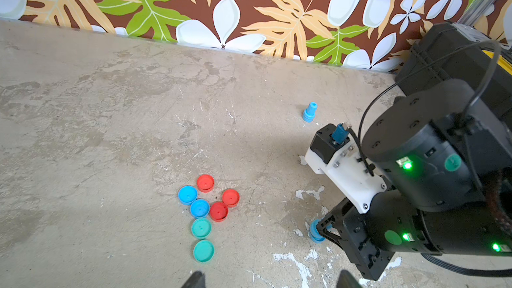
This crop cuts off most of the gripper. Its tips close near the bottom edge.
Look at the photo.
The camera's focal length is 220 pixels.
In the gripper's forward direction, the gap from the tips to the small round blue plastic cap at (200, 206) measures 19.2 centimeters.
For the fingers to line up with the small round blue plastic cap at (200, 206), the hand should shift 10.4 centimeters to the left.
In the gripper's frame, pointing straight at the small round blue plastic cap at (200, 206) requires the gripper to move down.
